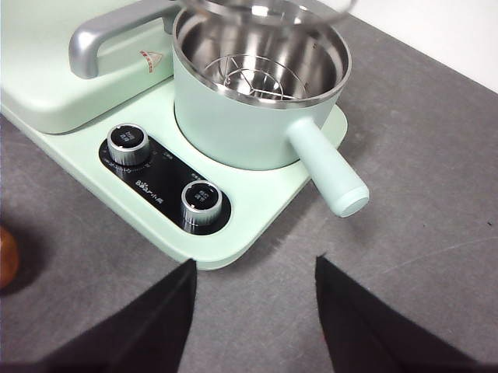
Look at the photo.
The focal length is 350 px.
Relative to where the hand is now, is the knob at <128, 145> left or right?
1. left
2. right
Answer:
1
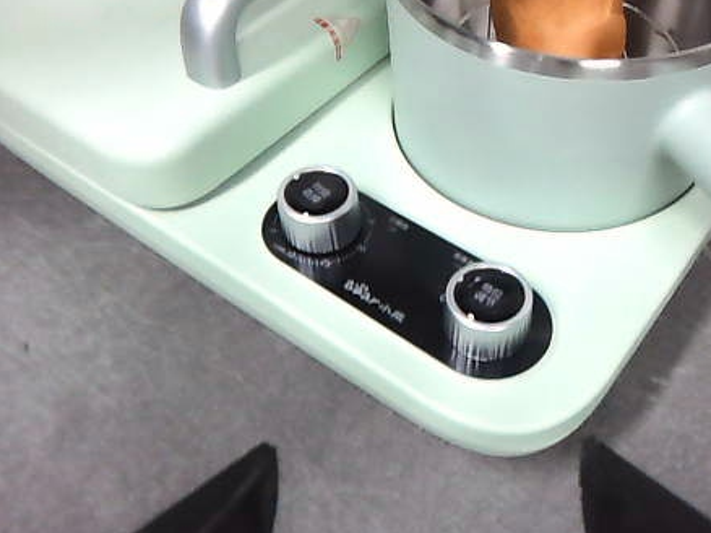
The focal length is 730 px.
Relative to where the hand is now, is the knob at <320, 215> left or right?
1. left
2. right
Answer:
1
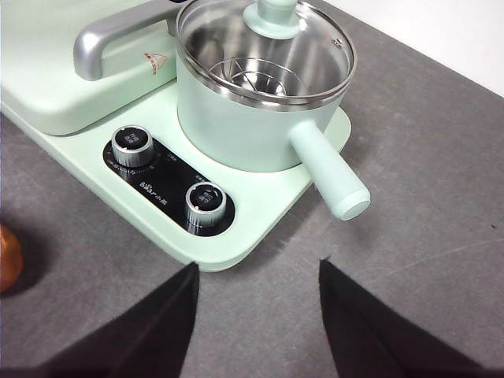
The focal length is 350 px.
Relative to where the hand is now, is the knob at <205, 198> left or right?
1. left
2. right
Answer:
1
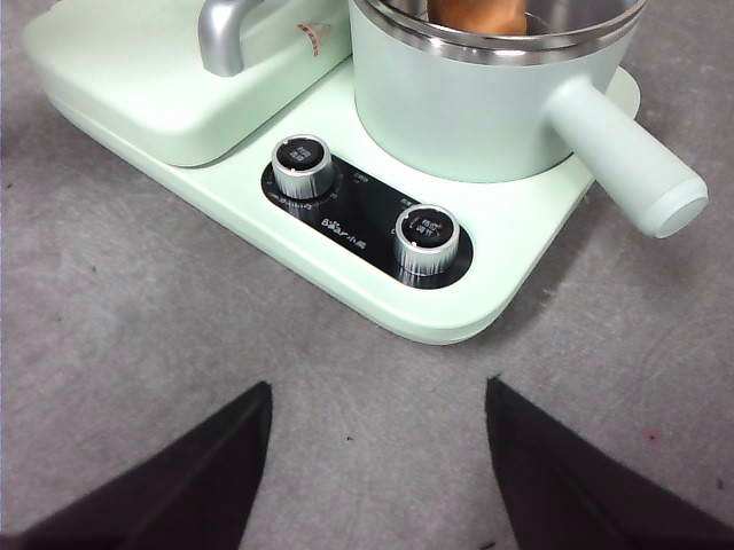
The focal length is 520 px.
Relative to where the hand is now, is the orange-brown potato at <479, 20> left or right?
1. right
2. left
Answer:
1
